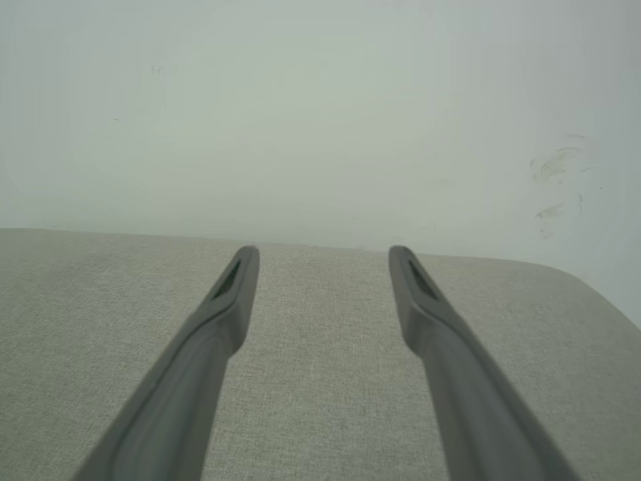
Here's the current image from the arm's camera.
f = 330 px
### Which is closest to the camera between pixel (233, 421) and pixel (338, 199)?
Looks like pixel (233, 421).

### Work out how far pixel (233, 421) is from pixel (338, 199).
My estimate is 47.8 centimetres.

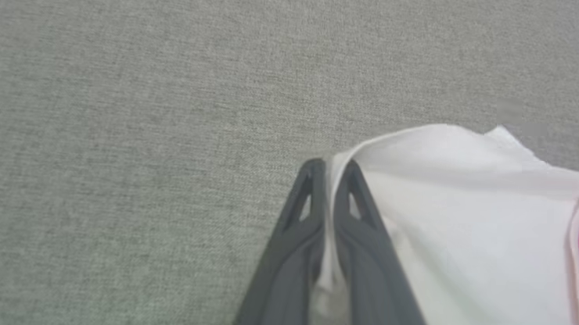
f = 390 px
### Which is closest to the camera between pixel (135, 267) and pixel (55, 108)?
Looks like pixel (135, 267).

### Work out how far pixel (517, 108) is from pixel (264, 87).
My estimate is 14.4 centimetres.

